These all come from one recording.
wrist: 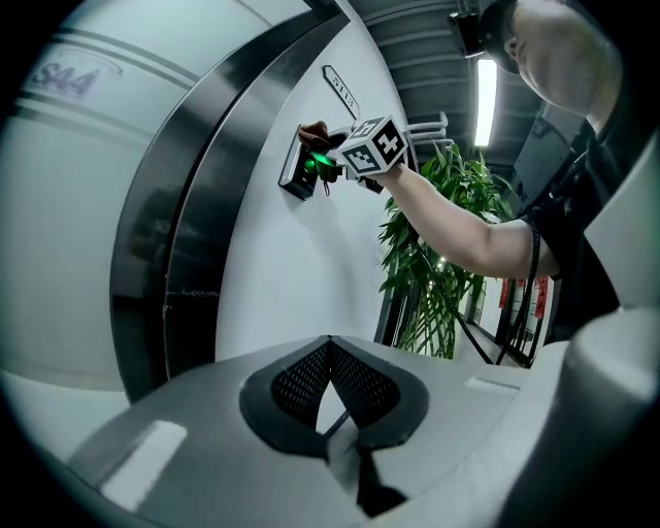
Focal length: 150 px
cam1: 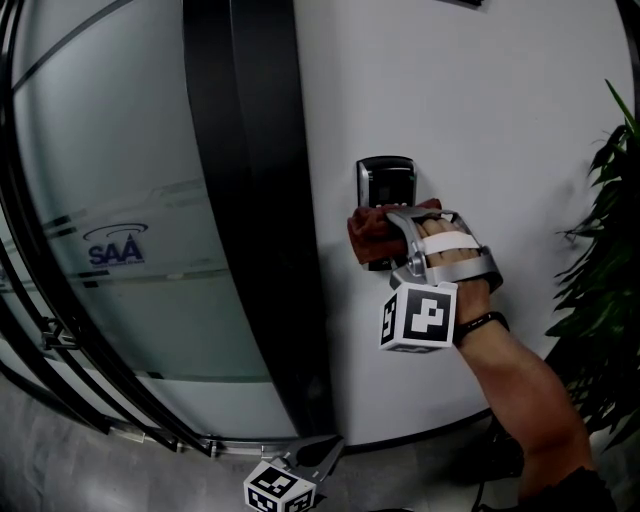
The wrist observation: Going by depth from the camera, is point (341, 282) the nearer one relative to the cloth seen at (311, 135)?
no
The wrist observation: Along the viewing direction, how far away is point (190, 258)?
approx. 18 cm
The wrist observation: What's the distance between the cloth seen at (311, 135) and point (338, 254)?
approx. 36 cm
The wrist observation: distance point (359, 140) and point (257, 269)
approx. 30 cm
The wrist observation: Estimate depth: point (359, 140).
approx. 19 cm
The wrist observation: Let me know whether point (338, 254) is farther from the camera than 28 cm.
yes
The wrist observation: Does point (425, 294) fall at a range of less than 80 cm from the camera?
yes
